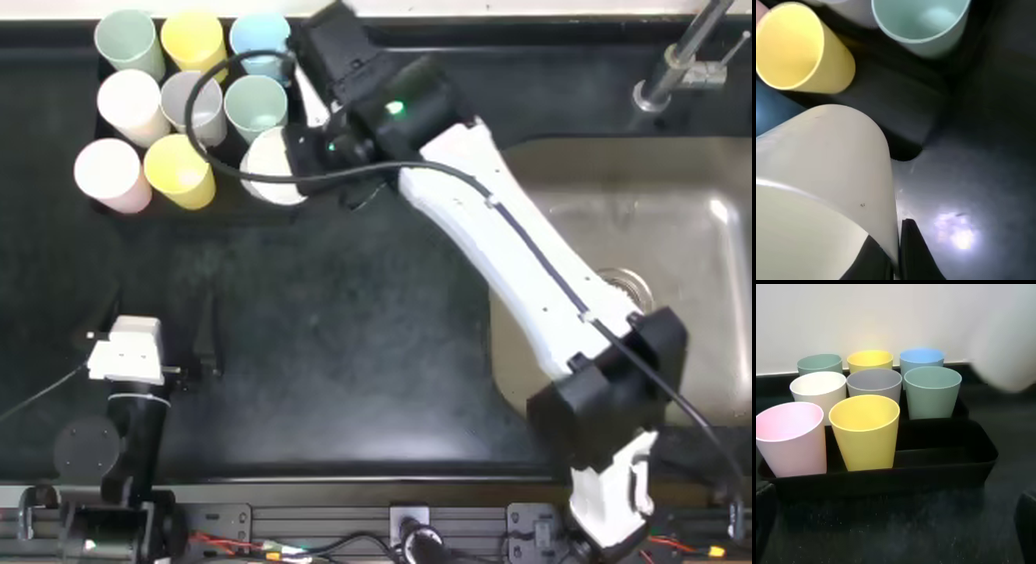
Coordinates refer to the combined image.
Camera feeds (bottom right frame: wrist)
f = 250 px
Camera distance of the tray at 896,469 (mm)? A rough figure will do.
257 mm
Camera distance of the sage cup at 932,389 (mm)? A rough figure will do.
316 mm
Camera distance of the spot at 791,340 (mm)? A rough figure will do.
440 mm
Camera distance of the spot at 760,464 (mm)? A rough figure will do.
257 mm
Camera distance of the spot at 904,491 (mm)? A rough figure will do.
279 mm
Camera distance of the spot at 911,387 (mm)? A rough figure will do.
324 mm
